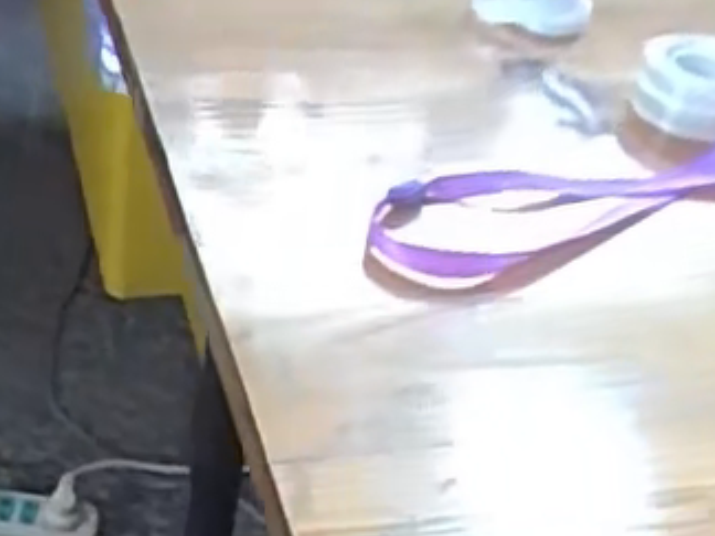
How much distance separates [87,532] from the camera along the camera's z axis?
1.195m

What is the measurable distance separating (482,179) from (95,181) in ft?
1.889

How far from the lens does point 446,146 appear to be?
1.800 feet

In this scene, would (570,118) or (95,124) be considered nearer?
(570,118)

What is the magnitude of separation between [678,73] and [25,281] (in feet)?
3.568

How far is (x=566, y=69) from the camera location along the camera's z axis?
1.881ft

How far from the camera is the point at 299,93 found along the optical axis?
53.0cm

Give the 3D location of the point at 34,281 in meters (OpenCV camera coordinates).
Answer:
(-0.379, 0.015, 1.490)

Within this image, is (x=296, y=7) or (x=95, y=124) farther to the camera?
(x=95, y=124)

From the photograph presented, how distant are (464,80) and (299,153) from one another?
0.077 meters

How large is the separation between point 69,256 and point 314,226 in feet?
3.167

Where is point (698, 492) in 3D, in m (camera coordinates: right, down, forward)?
(0.092, 0.062, 0.378)

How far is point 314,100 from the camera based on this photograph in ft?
1.747

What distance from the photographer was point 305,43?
0.553 meters

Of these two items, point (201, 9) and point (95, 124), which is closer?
point (201, 9)

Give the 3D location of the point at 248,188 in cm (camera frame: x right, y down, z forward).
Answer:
(-4.8, -3.5, 56.8)

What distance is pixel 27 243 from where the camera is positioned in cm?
153.3

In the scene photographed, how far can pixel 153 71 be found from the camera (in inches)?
20.81

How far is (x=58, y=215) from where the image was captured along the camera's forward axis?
1541 millimetres

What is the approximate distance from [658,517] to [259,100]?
0.789 ft

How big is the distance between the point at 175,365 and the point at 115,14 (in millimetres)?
941
